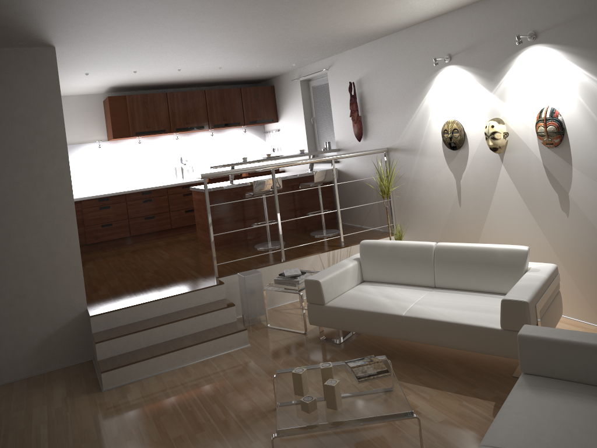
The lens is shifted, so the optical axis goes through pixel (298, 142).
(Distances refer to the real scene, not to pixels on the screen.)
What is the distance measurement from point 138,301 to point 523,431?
3423 millimetres

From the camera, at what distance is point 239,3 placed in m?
3.83

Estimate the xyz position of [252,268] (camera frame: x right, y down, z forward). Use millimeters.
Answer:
(-484, 1314, 5335)

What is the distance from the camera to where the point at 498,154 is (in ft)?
15.4

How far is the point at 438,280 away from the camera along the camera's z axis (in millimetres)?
4173

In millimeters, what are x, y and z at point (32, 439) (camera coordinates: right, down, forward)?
(-1735, 1941, 3334)

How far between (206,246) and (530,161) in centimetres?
407

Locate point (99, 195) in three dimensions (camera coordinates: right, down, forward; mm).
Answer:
(-2876, 765, 7397)

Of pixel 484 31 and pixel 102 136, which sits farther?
pixel 102 136

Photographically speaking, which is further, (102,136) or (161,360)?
(102,136)

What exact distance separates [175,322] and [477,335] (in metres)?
2.49

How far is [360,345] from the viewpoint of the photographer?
420 centimetres

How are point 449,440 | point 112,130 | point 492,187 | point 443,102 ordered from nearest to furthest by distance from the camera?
point 449,440, point 492,187, point 443,102, point 112,130

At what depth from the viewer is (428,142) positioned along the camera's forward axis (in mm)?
5511

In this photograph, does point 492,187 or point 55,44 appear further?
point 492,187

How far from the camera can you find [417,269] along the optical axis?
4292 millimetres

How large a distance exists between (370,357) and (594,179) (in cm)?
221

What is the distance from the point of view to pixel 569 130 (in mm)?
4054

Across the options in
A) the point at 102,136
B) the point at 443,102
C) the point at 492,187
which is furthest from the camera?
the point at 102,136

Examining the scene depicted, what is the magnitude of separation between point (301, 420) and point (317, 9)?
3034 mm

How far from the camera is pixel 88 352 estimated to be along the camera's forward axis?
4.56 m

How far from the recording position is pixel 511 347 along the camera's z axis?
3259 mm

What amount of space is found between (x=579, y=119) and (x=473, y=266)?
1.41m
